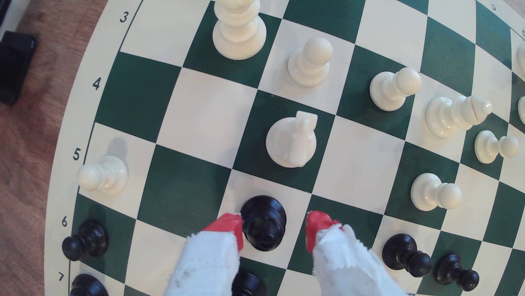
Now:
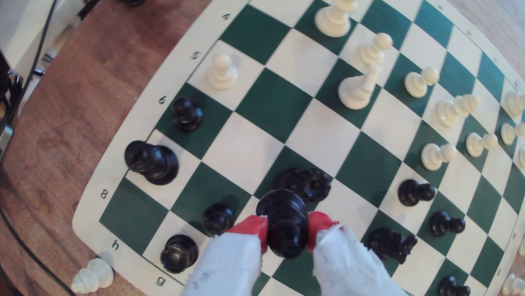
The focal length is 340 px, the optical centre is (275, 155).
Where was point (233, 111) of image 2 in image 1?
[138, 215]
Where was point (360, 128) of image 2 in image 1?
[312, 189]
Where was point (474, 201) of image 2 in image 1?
[492, 217]
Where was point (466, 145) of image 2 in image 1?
[474, 151]
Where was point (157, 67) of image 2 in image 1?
[49, 178]
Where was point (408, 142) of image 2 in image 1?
[390, 182]
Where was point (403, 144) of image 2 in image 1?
[381, 188]
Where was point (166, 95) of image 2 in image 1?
[68, 212]
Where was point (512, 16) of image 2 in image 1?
out of view
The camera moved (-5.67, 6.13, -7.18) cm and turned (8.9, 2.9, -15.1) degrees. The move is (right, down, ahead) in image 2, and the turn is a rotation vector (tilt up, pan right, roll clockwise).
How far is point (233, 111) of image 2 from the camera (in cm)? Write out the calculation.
Same point in image 1: (138, 215)
Lens distortion: too large to triangulate
Estimated depth ≈ 21.6 cm
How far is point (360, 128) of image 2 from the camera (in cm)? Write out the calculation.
Same point in image 1: (312, 189)
Lens distortion: small
Without the rotation = (312, 189) rotated by (-8.9, -2.9, 15.1) degrees = (278, 249)
Disparity in y = 249 - 128 = 121 px
Pixels from centre = 249 - 155 = 94 px
Depth = (focal length × move down - pixels from centre × move ahead) / disparity = (340 × 6.13 - 94 × (-7.18)) / 121 = (2084.2 - (-674.92)) / 121 = 2759.12 / 121 = 22.8 cm
